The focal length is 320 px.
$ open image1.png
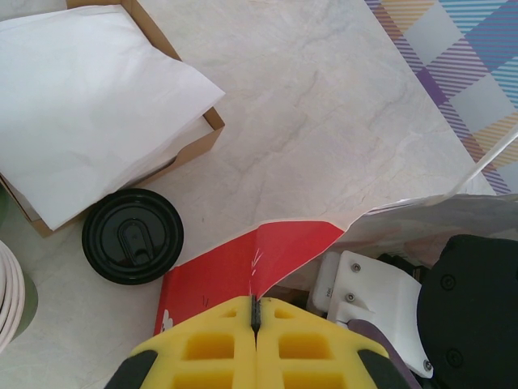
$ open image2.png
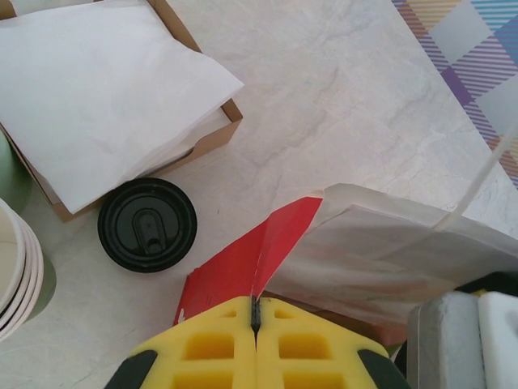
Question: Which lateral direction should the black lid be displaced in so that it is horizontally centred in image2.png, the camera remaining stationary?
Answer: Right.

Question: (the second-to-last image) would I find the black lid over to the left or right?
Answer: Left.

